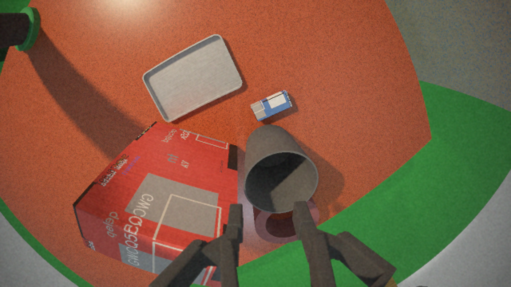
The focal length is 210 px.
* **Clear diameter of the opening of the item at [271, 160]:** 0.082m
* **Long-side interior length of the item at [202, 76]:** 0.122m
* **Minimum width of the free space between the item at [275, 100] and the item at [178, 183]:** 0.052m
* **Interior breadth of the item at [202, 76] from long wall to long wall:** 0.078m
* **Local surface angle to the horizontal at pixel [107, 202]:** 90 degrees
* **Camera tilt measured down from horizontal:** 66 degrees
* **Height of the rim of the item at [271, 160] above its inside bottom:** 0.101m
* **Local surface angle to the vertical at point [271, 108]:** 90 degrees
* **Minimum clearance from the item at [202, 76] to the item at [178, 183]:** 0.008m
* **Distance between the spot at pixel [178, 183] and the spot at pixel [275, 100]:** 0.165m
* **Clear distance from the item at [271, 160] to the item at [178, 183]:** 0.007m
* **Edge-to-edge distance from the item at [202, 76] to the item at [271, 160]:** 0.065m
